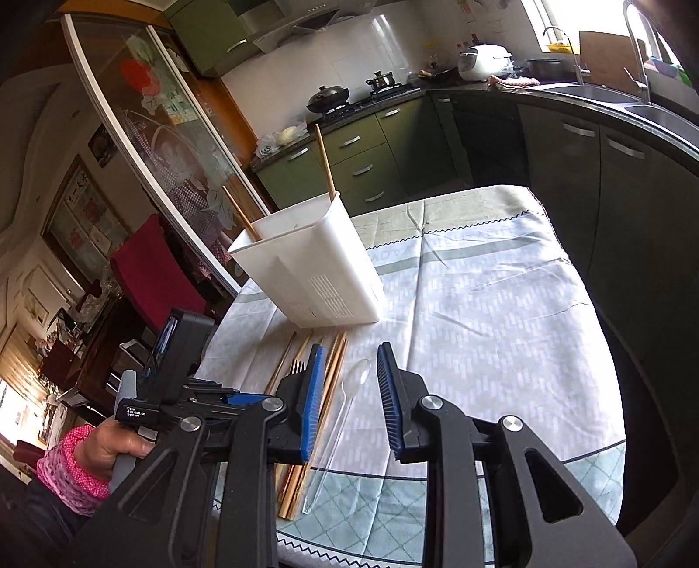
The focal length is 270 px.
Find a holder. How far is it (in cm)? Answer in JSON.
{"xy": [315, 262], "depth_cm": 27.2}
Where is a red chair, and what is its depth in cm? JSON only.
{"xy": [153, 271], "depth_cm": 94.5}
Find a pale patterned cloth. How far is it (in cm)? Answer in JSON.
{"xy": [481, 306], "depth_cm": 27.9}
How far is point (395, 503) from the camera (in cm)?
17.5
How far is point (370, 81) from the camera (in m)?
1.459
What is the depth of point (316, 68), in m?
1.576
